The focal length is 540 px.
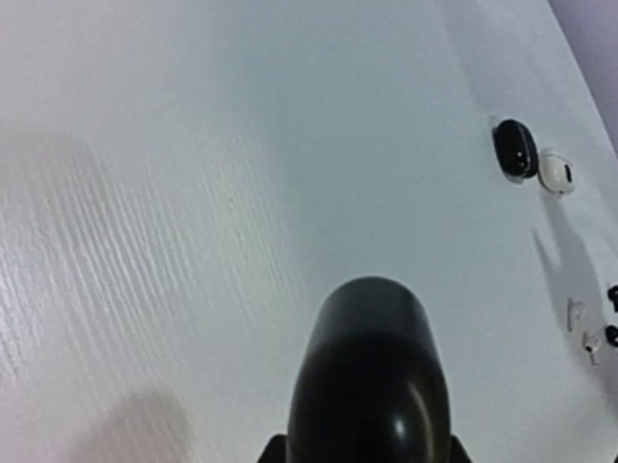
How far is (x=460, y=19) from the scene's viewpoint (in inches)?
18.82

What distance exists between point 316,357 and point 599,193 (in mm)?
625

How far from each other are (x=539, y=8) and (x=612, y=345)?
0.471 m

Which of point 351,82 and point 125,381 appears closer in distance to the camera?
point 125,381

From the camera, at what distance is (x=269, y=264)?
264mm

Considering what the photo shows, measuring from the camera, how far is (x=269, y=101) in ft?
0.959

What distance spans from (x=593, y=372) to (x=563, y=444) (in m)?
0.101

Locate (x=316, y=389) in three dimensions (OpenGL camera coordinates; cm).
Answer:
(0.1, -2.3, -7.5)

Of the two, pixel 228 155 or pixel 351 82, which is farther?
pixel 351 82

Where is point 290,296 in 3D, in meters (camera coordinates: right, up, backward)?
(-0.010, -0.032, -0.266)

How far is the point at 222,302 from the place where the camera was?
0.793 ft

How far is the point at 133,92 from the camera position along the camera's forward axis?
0.239 m

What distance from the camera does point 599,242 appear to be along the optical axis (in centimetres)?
54.9

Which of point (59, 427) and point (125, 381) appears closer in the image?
point (59, 427)

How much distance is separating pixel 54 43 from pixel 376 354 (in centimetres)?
21.6

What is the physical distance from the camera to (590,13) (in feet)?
2.354

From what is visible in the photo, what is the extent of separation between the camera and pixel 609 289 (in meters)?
0.529

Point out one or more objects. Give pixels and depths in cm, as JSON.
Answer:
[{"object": "dark pebble-shaped case", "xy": [370, 416], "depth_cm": 7.0}]
